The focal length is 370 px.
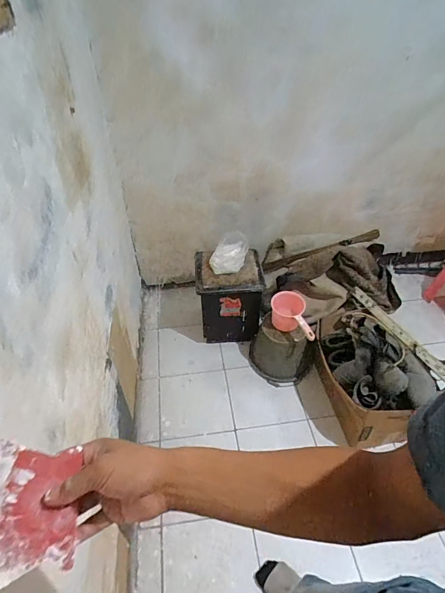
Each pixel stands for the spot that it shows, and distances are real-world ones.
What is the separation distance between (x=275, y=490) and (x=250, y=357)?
1.295 metres

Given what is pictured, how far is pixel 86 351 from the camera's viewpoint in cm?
94.0

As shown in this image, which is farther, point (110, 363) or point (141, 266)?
point (141, 266)

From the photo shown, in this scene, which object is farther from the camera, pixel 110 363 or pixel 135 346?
pixel 135 346

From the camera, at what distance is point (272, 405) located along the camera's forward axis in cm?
153.5

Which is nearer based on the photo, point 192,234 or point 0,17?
point 0,17

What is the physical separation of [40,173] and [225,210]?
1.226m

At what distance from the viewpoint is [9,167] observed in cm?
58.7

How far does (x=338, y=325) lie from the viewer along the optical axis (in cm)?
152.8

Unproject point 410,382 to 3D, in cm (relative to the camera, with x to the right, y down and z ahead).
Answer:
(64.1, 29.4, 125.4)

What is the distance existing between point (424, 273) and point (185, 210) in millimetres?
1415

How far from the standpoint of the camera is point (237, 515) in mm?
370

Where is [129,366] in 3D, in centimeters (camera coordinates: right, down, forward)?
(-38.6, 29.0, 152.9)

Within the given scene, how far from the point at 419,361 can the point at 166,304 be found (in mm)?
1195

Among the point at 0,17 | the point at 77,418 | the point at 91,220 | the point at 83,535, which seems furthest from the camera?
the point at 91,220

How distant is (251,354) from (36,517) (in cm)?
135.1

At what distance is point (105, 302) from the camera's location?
1.137 m

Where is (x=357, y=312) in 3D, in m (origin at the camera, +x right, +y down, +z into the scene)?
(0.551, 0.063, 1.501)

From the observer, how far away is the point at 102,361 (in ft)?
3.497

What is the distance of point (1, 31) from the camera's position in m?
0.601

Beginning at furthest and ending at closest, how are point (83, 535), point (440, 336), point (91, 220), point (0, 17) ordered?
point (440, 336)
point (91, 220)
point (0, 17)
point (83, 535)

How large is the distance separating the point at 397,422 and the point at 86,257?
112.2 cm

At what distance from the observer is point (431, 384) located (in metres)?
1.243
